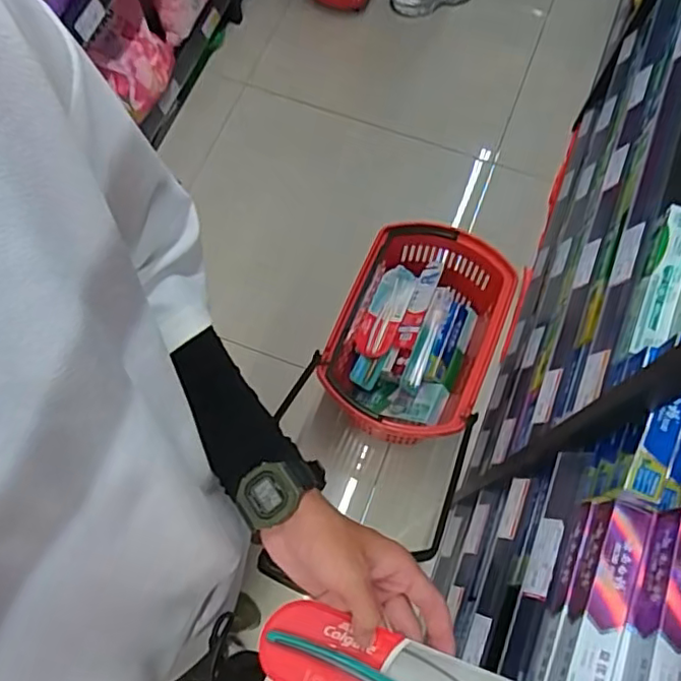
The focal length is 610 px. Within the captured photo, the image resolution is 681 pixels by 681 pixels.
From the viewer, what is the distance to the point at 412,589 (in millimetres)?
418

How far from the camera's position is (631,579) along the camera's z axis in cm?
58.7

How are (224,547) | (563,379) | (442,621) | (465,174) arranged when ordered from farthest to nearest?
(465,174) > (563,379) > (224,547) > (442,621)

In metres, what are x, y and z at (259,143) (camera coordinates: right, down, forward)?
(-0.257, -0.620, 1.980)

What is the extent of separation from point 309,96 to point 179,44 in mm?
390

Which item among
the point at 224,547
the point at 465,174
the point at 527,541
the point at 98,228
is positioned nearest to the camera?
the point at 98,228

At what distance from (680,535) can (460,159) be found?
1.42 meters

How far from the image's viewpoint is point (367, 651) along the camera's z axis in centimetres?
40.6

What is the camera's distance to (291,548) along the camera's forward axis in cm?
41.2

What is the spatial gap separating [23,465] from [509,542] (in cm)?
77.4

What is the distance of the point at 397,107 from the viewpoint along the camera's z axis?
189.8cm

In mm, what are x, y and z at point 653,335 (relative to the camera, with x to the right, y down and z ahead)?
(375, -4, 736)

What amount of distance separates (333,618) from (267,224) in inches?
69.57

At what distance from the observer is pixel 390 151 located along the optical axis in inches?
73.36

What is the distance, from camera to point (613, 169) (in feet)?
3.86

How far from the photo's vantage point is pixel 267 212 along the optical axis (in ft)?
6.76

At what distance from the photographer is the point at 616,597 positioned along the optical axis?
1.918 ft

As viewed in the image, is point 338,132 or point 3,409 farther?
point 338,132

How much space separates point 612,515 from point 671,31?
1.00 m

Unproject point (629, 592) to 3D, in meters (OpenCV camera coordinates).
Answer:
(0.285, 0.248, 0.584)

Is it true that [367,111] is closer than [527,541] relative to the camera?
No

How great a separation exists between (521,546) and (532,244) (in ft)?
4.22

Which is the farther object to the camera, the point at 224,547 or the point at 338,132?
the point at 338,132
